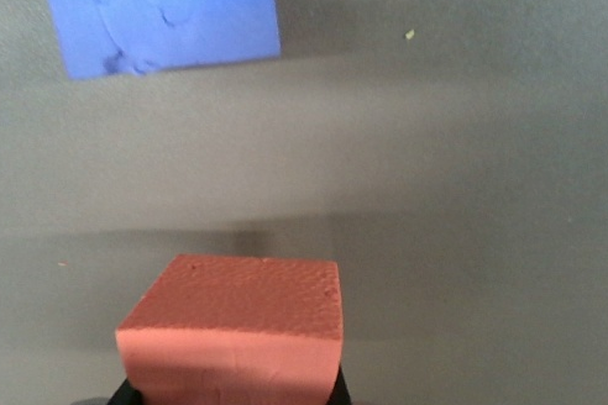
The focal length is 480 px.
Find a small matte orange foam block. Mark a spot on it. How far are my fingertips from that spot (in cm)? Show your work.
Where the fingertips would meet: at (239, 394), depth ~ 16.4 cm
Small matte orange foam block: at (231, 343), depth ~ 12.3 cm
Ahead = object depth - fingertip depth = 12.3 - 16.4 = -4.1 cm
Right of the fingertips ~ 0.1 cm
Down from the fingertips ~ -2.9 cm
Straight-line distance = sqrt(ahead**2 + right**2 + down**2) = sqrt((-4.1)**2 + 0.1**2 + (-2.9)**2) = 5.0 cm
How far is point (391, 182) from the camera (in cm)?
20.7
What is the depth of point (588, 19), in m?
0.182
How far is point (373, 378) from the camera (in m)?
0.247
